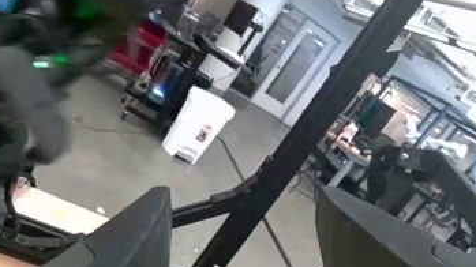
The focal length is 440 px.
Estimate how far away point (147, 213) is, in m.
0.088
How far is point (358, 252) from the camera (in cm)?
8.3
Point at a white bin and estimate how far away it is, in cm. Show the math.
Location: (207, 112)
Edge pixels: (182, 157), (215, 96)
Size in pixels = √((215 - 182)² + (157 - 96)²) = 69 px
Actual size ≈ 60.2 cm
Depth = focal length · actual size / size in pixels = 440 · 60.2 / 69 = 383.9 cm
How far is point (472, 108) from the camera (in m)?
4.759
